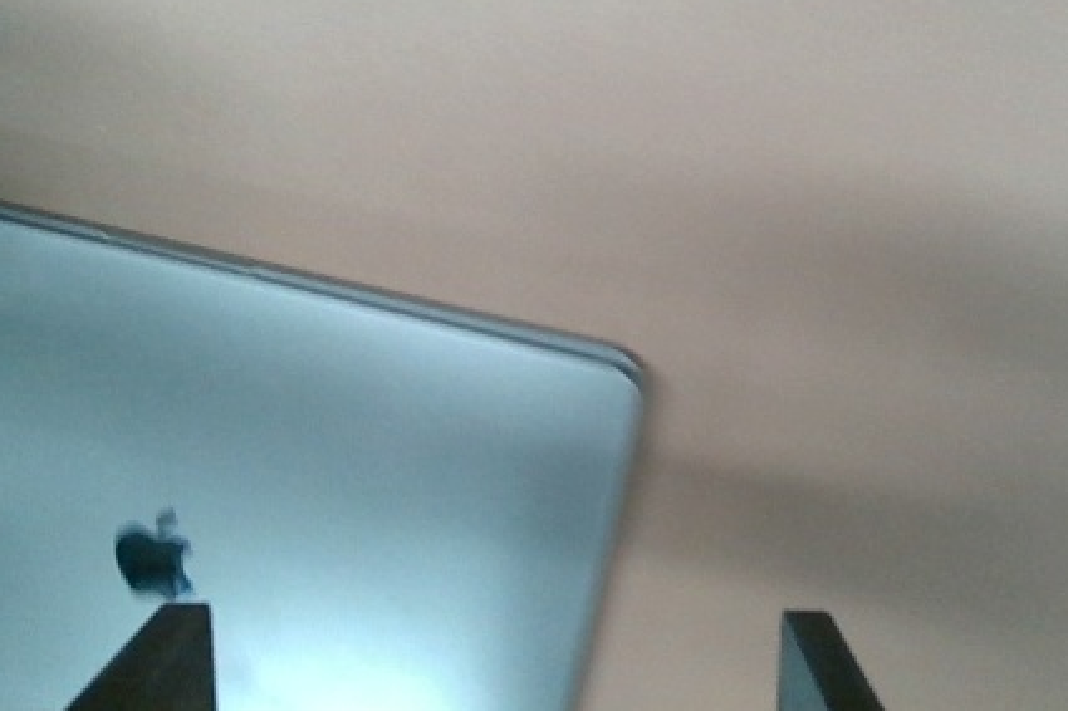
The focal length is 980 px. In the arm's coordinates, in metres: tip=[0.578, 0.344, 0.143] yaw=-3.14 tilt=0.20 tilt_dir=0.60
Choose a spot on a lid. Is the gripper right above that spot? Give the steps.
Lid: at (214, 476)
Where the gripper would land: (604, 371)
Gap right in the image ≈ -0.132 m
Gap up in the image ≈ -0.043 m
Image right, in the arm's axes = (cos(yaw), sin(yaw)) = (cos(-3.14), sin(-3.14)) = (-1.000, -0.002)
Image up, in the arm's axes = (-sin(yaw), cos(yaw)) = (0.002, -1.000)
Move = gap right * image right + gap up * image up = -0.132 * (-1.000, -0.002) + (-0.043) * (0.002, -1.000) = (0.132, 0.043) m
Target = tip + move = (0.578, 0.344) + (0.132, 0.043) = (0.710, 0.387) m
Length of the move = sqrt(0.132^2 + 0.043^2) = 0.139 m
Lined up (within 0.02 m)? 0.139 >= 0.02, so no
